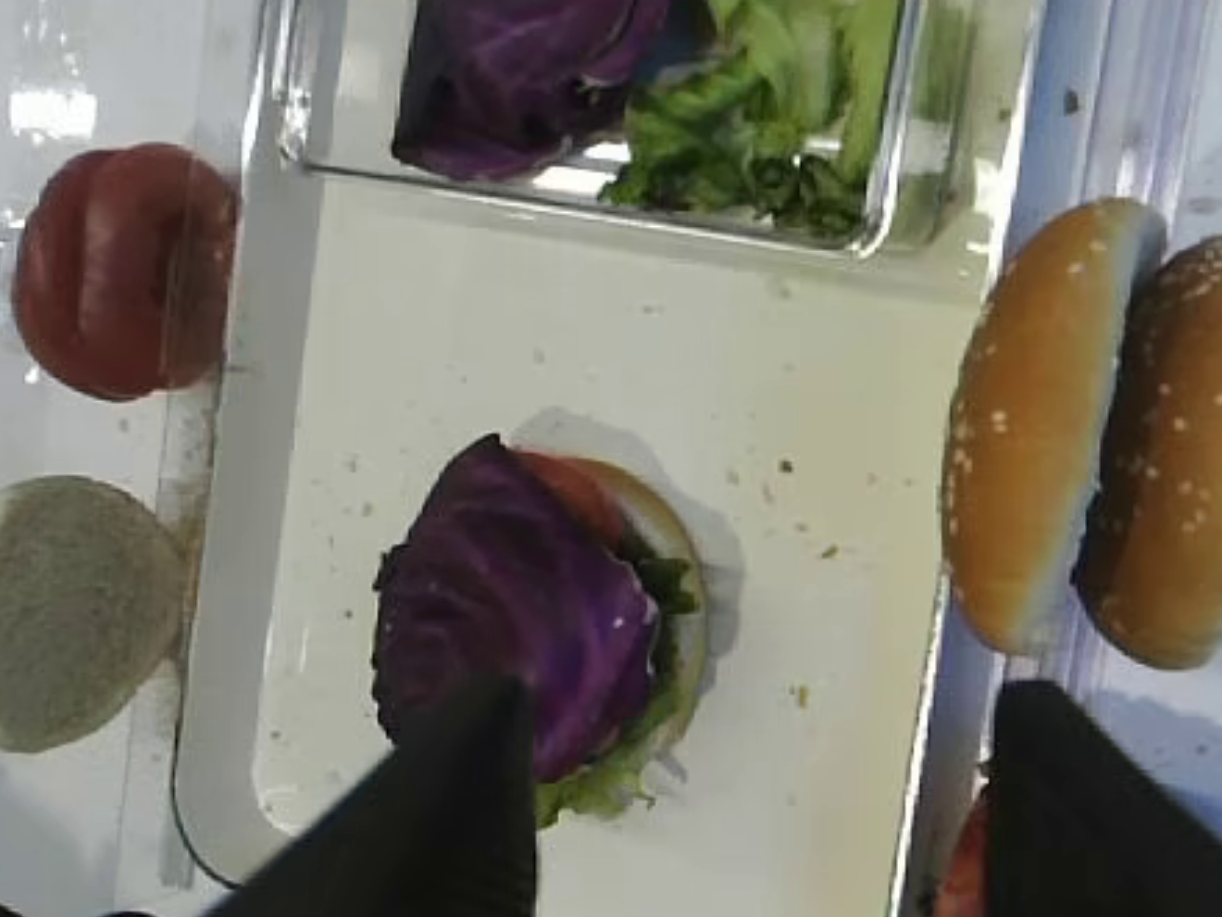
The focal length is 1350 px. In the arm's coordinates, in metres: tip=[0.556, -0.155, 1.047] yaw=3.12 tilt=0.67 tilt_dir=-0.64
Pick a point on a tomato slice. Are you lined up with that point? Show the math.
Tomato slice: at (584, 498)
Spot straight below the gripper: (1200, 590)
Error right in the picture ≈ -0.178 m
Error up in the picture ≈ 0.005 m
Picture right, in the arm's axes = (cos(yaw), sin(yaw)) = (cos(3.12), sin(3.12)) = (-1.000, 0.022)
Picture up, in the arm's axes = (-sin(yaw), cos(yaw)) = (-0.022, -1.000)
Move = error right × picture right + error up × picture up = -0.178 × (-1.000, 0.022) + 0.005 × (-0.022, -1.000) = (0.178, -0.009) m
Goal = tip + move = (0.556, -0.155) + (0.178, -0.009) = (0.734, -0.164) m
Length of the move = √(0.178² + (-0.009)²) = 0.178 m
Lined up (within 0.02 m)? 0.178 ≥ 0.02, so no
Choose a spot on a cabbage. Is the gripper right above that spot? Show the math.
Cabbage: at (542, 4)
Spot straight below the gripper: (1200, 590)
Error right in the picture ≈ -0.192 m
Error up in the picture ≈ 0.143 m
Picture right, in the arm's axes = (cos(yaw), sin(yaw)) = (cos(3.12), sin(3.12)) = (-1.000, 0.022)
Picture up, in the arm's axes = (-sin(yaw), cos(yaw)) = (-0.022, -1.000)
Move = error right × picture right + error up × picture up = -0.192 × (-1.000, 0.022) + 0.143 × (-0.022, -1.000) = (0.189, -0.147) m
Goal = tip + move = (0.556, -0.155) + (0.189, -0.147) = (0.745, -0.302) m
Length of the move = √(0.189² + (-0.147)²) = 0.239 m
Lined up (within 0.02 m)? 0.239 ≥ 0.02, so no
